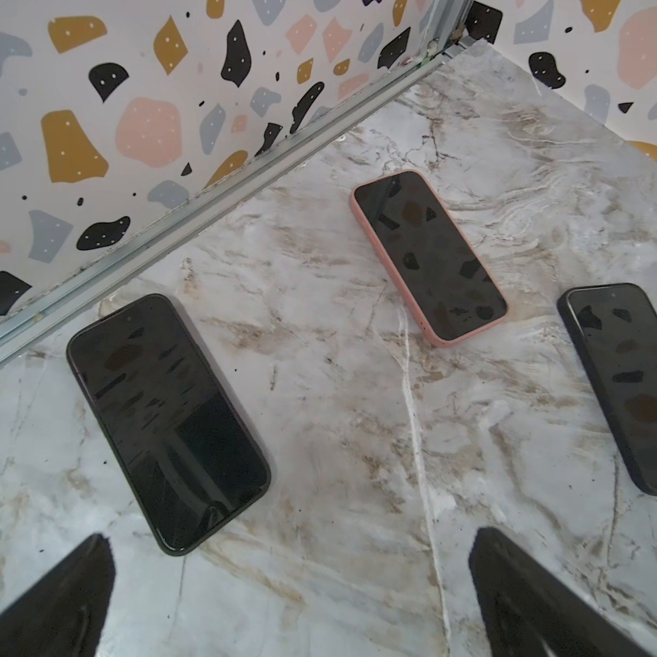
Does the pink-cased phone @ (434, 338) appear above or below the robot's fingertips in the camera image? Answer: above
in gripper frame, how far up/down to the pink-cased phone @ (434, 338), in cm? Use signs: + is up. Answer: -3
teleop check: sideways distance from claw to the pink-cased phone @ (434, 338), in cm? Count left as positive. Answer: -11
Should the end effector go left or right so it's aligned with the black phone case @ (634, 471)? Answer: right
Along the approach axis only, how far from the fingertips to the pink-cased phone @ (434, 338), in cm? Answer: 19
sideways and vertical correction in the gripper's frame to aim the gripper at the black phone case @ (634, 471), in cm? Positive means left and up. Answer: [-24, -10]
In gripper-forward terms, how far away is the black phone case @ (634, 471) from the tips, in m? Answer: 0.13
